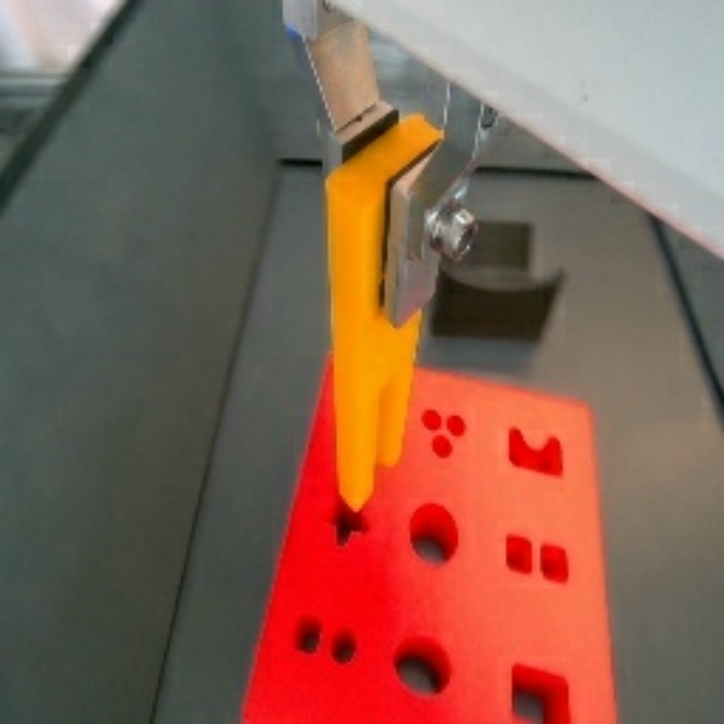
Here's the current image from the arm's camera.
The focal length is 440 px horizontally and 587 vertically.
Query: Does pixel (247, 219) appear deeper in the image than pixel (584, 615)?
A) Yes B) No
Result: A)
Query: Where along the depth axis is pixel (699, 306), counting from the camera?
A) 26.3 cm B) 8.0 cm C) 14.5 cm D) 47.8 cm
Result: D)
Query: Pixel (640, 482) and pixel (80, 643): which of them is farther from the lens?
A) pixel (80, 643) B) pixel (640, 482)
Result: B)
